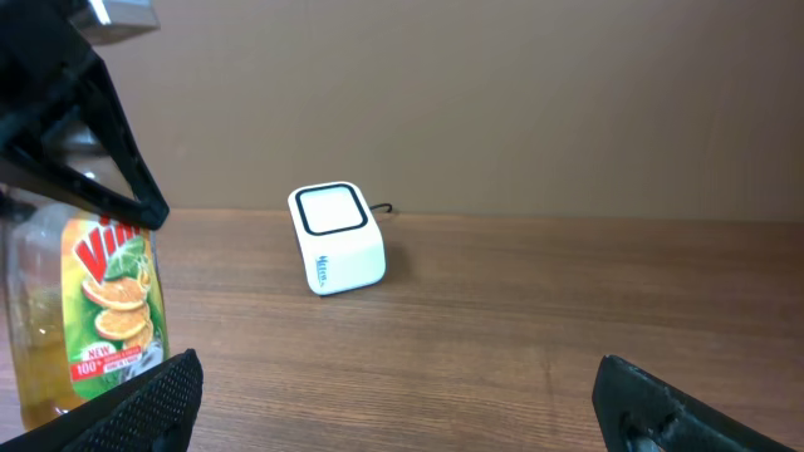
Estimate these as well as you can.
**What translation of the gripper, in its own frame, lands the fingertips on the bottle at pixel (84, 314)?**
13.6 cm left, then 3.7 cm down, then 7.0 cm forward

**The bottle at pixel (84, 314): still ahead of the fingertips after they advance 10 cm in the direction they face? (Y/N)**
N

